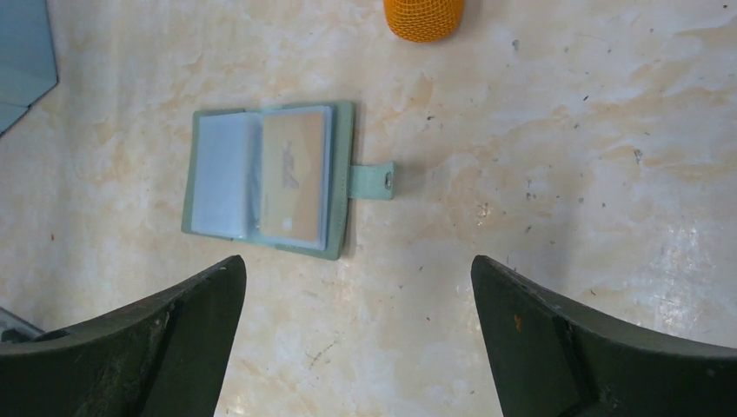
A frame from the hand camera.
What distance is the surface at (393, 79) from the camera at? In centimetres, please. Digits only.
23.8
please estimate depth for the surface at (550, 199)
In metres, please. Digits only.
0.196
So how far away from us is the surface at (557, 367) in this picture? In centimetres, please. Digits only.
8.3
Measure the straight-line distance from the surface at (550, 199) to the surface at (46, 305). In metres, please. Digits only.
0.558
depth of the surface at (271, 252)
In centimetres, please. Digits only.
28.4
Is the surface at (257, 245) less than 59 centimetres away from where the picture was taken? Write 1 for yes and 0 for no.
1
